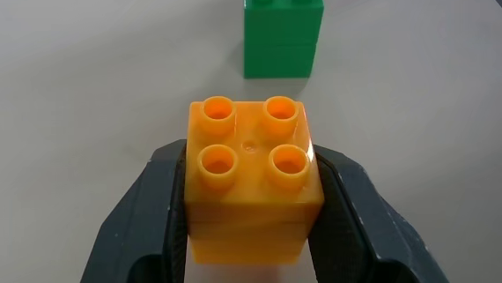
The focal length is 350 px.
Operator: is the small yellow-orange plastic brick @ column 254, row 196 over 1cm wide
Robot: yes
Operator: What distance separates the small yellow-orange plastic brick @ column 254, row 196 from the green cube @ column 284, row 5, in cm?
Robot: 9.8
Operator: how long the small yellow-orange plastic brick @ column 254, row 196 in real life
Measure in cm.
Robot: 4.4
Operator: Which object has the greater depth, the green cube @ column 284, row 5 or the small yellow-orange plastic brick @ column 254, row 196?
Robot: green cube
